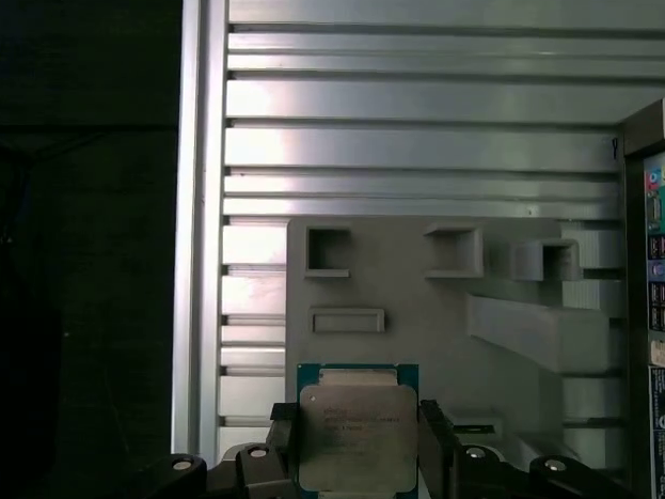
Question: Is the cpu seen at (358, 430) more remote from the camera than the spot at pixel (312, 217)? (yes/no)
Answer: No

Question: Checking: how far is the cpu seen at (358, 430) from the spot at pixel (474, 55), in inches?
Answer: About 12.5 in apart.

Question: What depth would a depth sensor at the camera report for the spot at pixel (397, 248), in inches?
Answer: Looks like 13.1 in.

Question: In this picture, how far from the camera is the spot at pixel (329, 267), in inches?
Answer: Its depth is about 13.1 in.

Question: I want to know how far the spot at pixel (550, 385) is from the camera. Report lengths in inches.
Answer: 13.0 in or so.

